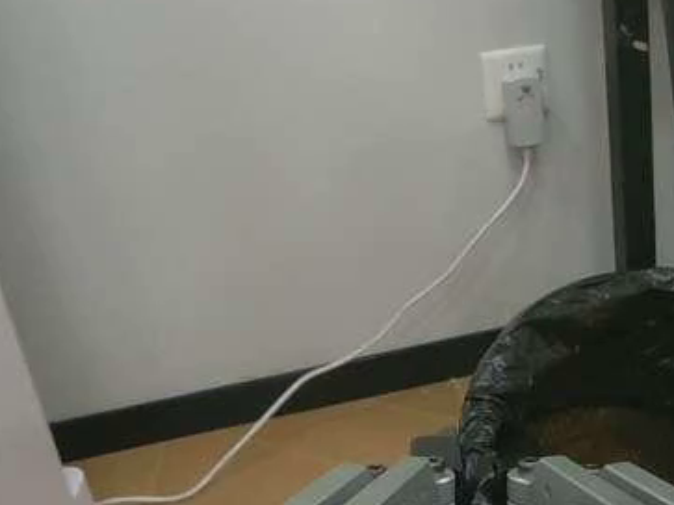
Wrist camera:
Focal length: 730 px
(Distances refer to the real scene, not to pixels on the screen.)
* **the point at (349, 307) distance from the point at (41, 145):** 16.4 inches.
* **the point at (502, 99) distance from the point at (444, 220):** 6.8 inches.
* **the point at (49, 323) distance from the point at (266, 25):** 18.0 inches.
